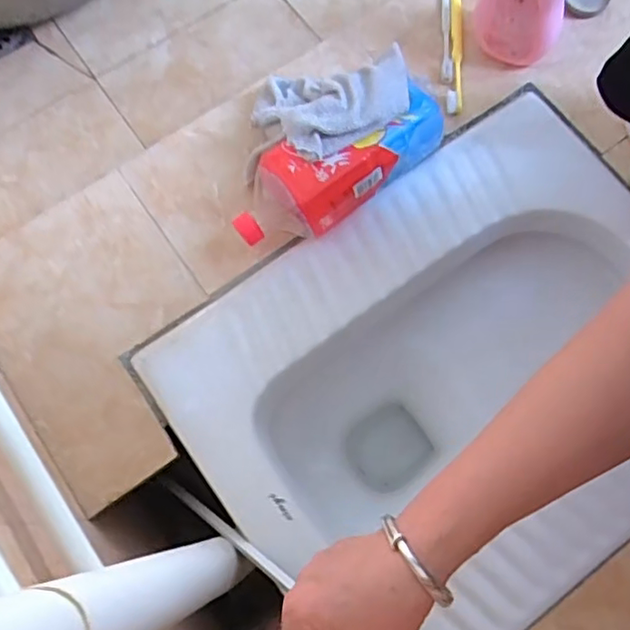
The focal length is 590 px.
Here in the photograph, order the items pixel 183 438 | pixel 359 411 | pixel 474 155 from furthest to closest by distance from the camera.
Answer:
pixel 359 411, pixel 474 155, pixel 183 438

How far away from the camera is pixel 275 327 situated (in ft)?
1.918

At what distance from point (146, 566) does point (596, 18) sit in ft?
2.335

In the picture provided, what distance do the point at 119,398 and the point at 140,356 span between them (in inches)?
1.77

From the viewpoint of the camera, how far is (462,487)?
284 millimetres

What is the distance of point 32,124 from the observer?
37.51 inches

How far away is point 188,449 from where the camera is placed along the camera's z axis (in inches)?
22.33

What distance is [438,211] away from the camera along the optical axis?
24.14 inches

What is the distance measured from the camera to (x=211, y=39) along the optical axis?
961mm

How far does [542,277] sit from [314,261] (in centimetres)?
25.3

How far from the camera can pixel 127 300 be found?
2.065 ft

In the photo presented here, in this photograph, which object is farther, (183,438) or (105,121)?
(105,121)

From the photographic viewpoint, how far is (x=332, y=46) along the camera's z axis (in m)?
0.701

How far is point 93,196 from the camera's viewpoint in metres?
0.677

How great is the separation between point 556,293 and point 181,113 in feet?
1.980

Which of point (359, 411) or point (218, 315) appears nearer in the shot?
point (218, 315)

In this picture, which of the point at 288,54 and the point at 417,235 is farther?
the point at 288,54

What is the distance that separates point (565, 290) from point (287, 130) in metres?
0.340

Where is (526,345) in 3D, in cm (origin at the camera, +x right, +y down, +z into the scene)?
(24.8, 3.5, 66.2)

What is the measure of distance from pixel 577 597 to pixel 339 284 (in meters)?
0.360

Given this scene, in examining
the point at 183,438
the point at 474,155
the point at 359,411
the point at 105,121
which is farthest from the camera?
the point at 105,121

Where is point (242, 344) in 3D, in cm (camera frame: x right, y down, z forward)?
(-6.7, 2.9, 58.4)

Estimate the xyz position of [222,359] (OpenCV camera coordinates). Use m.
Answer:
(-0.086, 0.043, 0.584)
